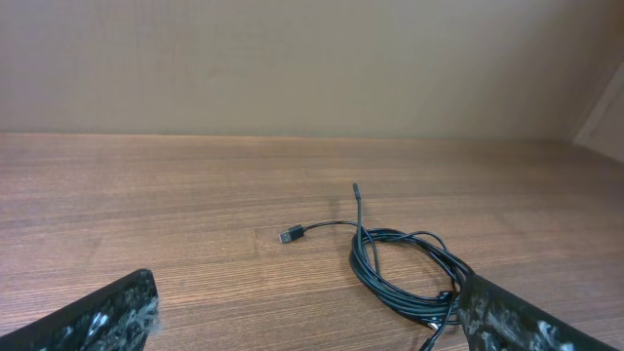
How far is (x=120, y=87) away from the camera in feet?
1.729

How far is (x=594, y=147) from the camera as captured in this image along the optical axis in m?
0.848

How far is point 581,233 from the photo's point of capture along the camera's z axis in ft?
1.560

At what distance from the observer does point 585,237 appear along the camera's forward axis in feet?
1.539

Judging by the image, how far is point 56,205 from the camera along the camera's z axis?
1.217 ft

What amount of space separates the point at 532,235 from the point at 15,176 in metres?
0.713

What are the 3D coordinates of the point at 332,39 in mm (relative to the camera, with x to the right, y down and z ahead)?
(37, -252, 581)

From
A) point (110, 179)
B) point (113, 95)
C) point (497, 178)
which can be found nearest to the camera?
point (110, 179)

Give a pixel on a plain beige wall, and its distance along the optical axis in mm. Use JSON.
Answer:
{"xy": [292, 58], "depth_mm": 579}

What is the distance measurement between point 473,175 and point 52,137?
2.424ft

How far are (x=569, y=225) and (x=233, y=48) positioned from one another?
619 millimetres

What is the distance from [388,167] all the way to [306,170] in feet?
0.525

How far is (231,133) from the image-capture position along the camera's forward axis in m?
0.621

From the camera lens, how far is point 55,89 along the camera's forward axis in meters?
0.502

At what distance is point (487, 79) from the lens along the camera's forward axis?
2.359ft

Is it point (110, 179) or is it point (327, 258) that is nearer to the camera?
point (327, 258)

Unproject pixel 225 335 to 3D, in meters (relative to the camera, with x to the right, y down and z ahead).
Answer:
(-0.072, 0.133, 0.261)

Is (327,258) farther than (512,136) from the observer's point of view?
No
